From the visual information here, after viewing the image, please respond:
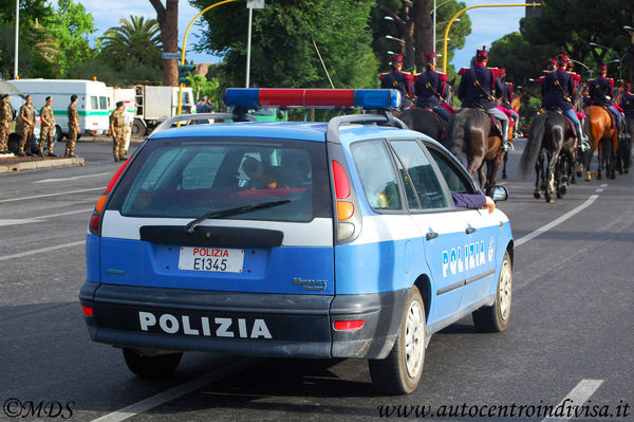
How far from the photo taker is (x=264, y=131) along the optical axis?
244 inches

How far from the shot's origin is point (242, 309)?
5.73 metres

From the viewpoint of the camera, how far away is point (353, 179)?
5961 mm

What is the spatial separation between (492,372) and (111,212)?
8.53 feet

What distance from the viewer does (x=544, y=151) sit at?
2297 centimetres

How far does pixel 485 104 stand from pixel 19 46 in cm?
5369

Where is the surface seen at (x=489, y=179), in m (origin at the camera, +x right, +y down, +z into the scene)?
(3.14, -0.58, 20.31)

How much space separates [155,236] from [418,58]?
146 feet

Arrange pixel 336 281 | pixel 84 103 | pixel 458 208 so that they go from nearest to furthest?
pixel 336 281 → pixel 458 208 → pixel 84 103

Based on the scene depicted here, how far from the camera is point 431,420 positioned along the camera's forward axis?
5.85 meters

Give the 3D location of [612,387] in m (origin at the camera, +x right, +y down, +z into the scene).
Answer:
(1.74, 1.04, 6.59)

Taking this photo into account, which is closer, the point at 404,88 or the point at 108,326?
the point at 108,326

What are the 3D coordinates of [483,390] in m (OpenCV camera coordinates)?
(0.97, 1.05, 6.50)

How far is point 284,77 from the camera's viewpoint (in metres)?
59.3

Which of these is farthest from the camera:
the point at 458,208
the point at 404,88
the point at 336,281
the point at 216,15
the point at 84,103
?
the point at 216,15

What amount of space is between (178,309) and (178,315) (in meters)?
0.04

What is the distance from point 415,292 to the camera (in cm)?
635

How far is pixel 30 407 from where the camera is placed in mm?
6000

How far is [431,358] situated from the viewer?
7.45 meters

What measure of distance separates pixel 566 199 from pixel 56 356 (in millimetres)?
16241

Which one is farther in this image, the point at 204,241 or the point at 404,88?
the point at 404,88

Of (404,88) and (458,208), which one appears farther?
(404,88)

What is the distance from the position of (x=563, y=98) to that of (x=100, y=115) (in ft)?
116
